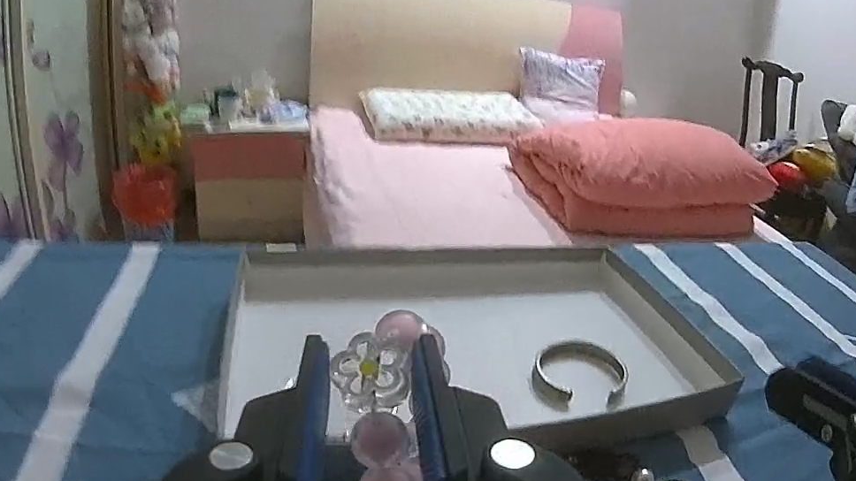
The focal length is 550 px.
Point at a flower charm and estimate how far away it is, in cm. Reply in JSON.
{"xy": [370, 370], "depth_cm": 12.2}
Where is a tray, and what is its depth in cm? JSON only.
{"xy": [498, 307], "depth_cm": 42.7}
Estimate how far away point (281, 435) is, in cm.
8.5
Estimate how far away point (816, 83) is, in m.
2.115
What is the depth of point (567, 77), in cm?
225.6
